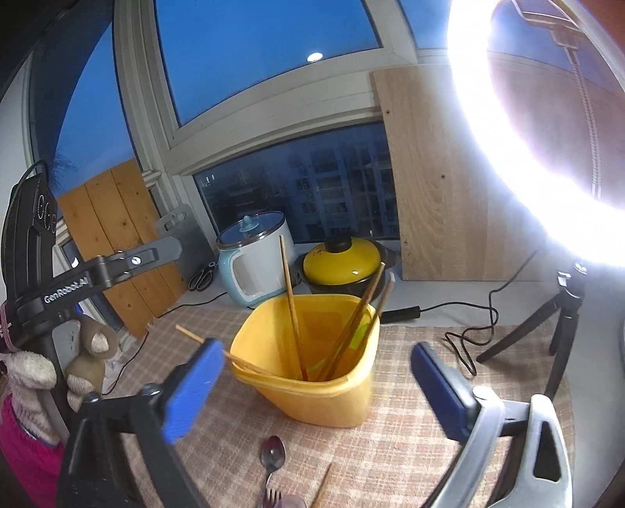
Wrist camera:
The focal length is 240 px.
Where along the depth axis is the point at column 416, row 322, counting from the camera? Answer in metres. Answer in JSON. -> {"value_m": 0.37}
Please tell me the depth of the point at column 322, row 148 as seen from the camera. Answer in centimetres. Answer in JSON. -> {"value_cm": 50}
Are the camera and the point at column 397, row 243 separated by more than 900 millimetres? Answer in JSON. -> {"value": false}
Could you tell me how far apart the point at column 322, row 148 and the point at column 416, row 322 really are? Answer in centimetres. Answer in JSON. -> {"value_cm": 42}
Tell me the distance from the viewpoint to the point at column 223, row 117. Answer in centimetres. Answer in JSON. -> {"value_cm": 46}
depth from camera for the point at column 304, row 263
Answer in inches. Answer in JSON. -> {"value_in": 18}
